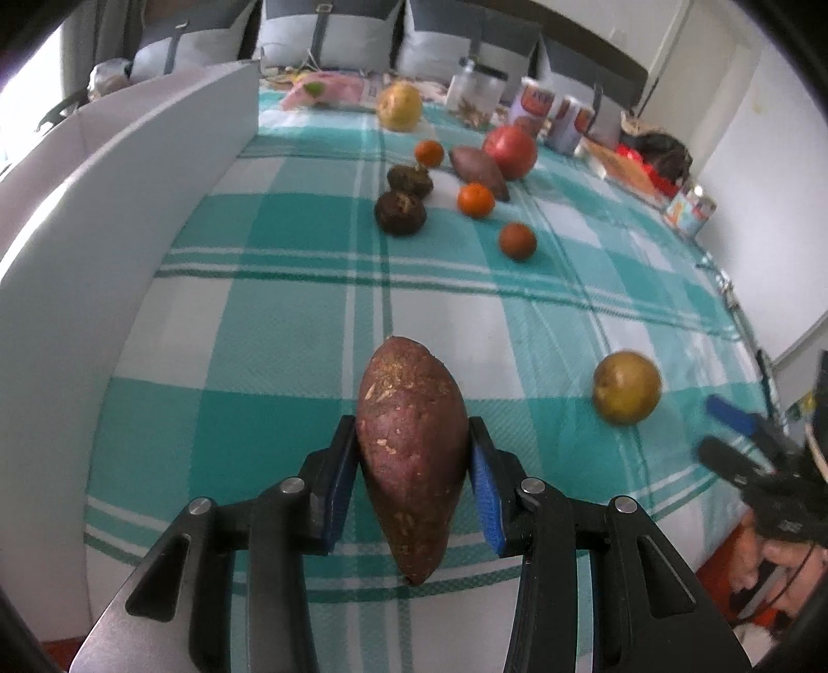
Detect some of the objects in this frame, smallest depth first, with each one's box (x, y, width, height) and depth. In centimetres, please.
- yellow-brown round fruit: [593, 350, 69, 76], 15.3 cm
- small orange fruit: [498, 222, 39, 39], 23.0 cm
- small orange fruit: [457, 183, 38, 36], 25.1 cm
- small orange fruit: [414, 140, 31, 28], 29.2 cm
- red round fruit: [482, 126, 56, 55], 29.5 cm
- yellow round fruit: [377, 82, 45, 50], 31.8 cm
- pink plastic package: [280, 72, 102, 38], 34.1 cm
- clear jar: [446, 58, 62, 70], 38.7 cm
- metal can: [508, 77, 47, 61], 40.3 cm
- metal can: [546, 96, 49, 60], 41.3 cm

